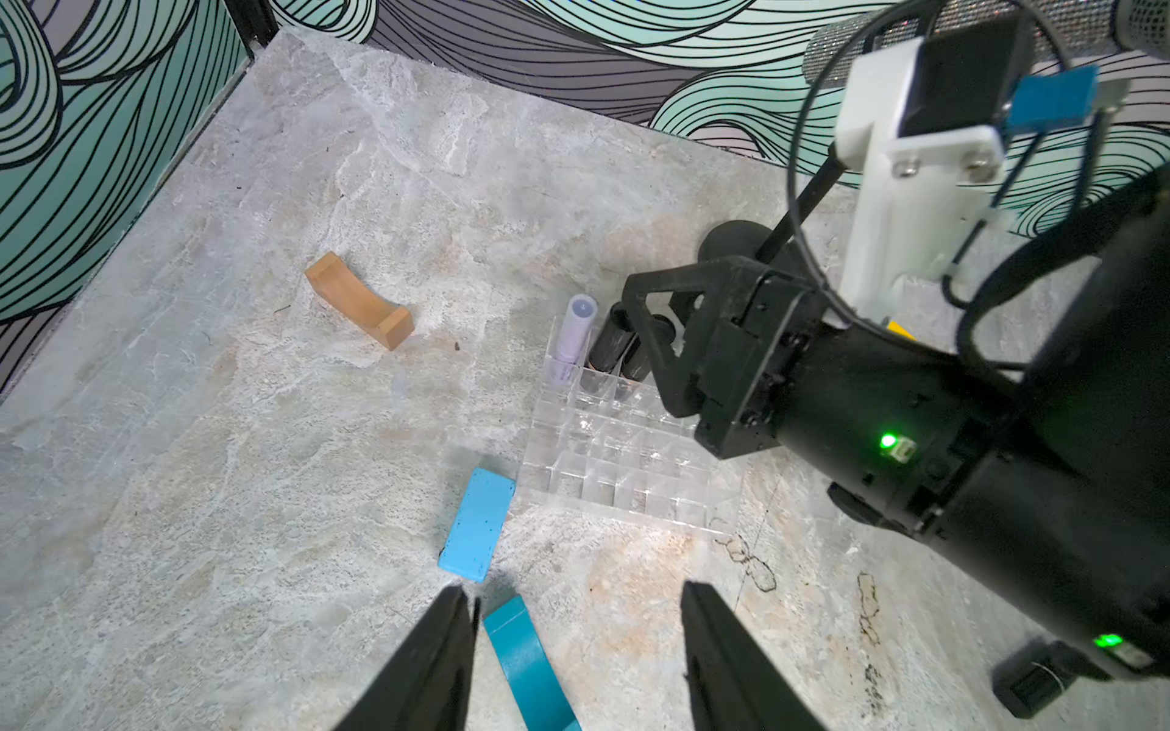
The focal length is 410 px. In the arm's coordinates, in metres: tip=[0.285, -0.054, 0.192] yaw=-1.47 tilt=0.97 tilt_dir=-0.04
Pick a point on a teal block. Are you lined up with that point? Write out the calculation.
Teal block: at (523, 664)
Spot straight below the gripper: (521, 604)
Error right in the picture ≈ 0.003 m
Error up in the picture ≈ -0.029 m
Picture right, in the arm's axes = (cos(yaw), sin(yaw)) = (cos(-1.47), sin(-1.47)) = (0.101, -0.995)
Picture up, in the arm's axes = (-sin(yaw), cos(yaw)) = (0.995, 0.101)
Move = error right × picture right + error up × picture up = 0.003 × (0.101, -0.995) + (-0.029) × (0.995, 0.101) = (-0.029, -0.006) m
New position = tip + move = (0.285, -0.054) + (-0.029, -0.006) = (0.256, -0.060) m
Distance to move = √((-0.029)² + (-0.006)²) = 0.030 m
Lined up (within 0.02 m)? 0.030 ≥ 0.02, so no
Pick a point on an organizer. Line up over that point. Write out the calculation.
Organizer: at (623, 455)
Spot straight below the gripper: (521, 604)
Error right in the picture ≈ 0.072 m
Error up in the picture ≈ 0.091 m
Picture right, in the arm's axes = (cos(yaw), sin(yaw)) = (cos(-1.47), sin(-1.47)) = (0.101, -0.995)
Picture up, in the arm's axes = (-sin(yaw), cos(yaw)) = (0.995, 0.101)
Move = error right × picture right + error up × picture up = 0.072 × (0.101, -0.995) + 0.091 × (0.995, 0.101) = (0.098, -0.062) m
New position = tip + move = (0.285, -0.054) + (0.098, -0.062) = (0.383, -0.116) m
Distance to move = √(0.098² + (-0.062)²) = 0.116 m
Lined up to begin with (within 0.02 m)? 0.116 ≥ 0.02, so no
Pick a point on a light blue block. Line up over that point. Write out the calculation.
Light blue block: at (478, 523)
Spot straight below the gripper: (521, 604)
Error right in the picture ≈ -0.029 m
Error up in the picture ≈ 0.040 m
Picture right, in the arm's axes = (cos(yaw), sin(yaw)) = (cos(-1.47), sin(-1.47)) = (0.101, -0.995)
Picture up, in the arm's axes = (-sin(yaw), cos(yaw)) = (0.995, 0.101)
Move = error right × picture right + error up × picture up = -0.029 × (0.101, -0.995) + 0.040 × (0.995, 0.101) = (0.037, 0.033) m
New position = tip + move = (0.285, -0.054) + (0.037, 0.033) = (0.322, -0.021) m
Distance to move = √(0.037² + 0.033²) = 0.050 m
Lined up to begin with (within 0.02 m)? 0.050 ≥ 0.02, so no
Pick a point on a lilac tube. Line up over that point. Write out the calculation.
Lilac tube: at (571, 333)
Spot straight below the gripper: (521, 604)
Error right in the picture ≈ 0.016 m
Error up in the picture ≈ 0.132 m
Picture right, in the arm's axes = (cos(yaw), sin(yaw)) = (cos(-1.47), sin(-1.47)) = (0.101, -0.995)
Picture up, in the arm's axes = (-sin(yaw), cos(yaw)) = (0.995, 0.101)
Move = error right × picture right + error up × picture up = 0.016 × (0.101, -0.995) + 0.132 × (0.995, 0.101) = (0.133, -0.003) m
New position = tip + move = (0.285, -0.054) + (0.133, -0.003) = (0.418, -0.057) m
Distance to move = √(0.133² + (-0.003)²) = 0.133 m
Lined up to begin with (within 0.02 m)? 0.133 ≥ 0.02, so no
